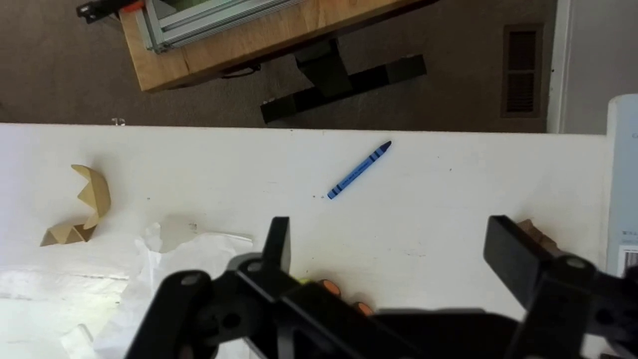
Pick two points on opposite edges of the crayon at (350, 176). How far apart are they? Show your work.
Actual size ≈ 8.7 cm
Opposite edges: (328, 197), (390, 141)
Apparent size = √((390 − 328)² + (197 − 141)²) = 84 px
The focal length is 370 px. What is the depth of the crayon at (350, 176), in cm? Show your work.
Distance = focal length × actual size ÷ apparent size = 370 × 8.7 ÷ 84 = 38.3 cm
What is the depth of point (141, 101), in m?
1.476
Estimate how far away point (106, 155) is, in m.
0.431
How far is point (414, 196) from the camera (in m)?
0.379
